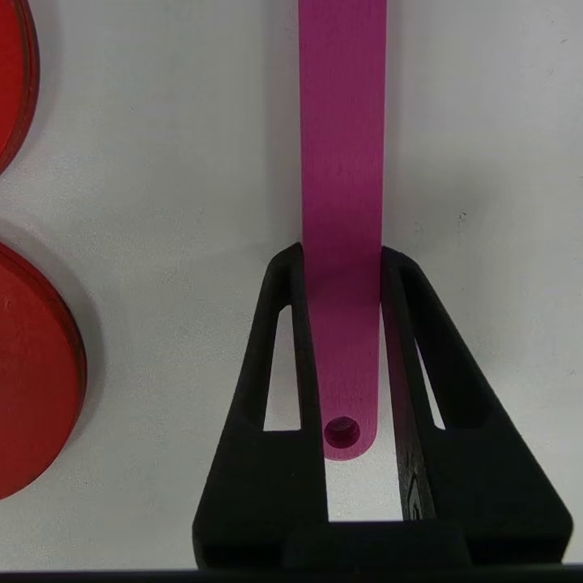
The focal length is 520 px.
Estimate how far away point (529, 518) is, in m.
0.067
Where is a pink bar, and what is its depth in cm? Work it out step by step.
Pixel: (343, 203)
Opposite edges: (302, 230), (381, 230)
Size in pixels = 381 - 302 = 79 px
Real size: about 1.7 cm
Depth = focal length * real size / size in pixels = 520 * 1.7 / 79 = 11.2 cm
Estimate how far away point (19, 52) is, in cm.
10.3
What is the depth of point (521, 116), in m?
0.122
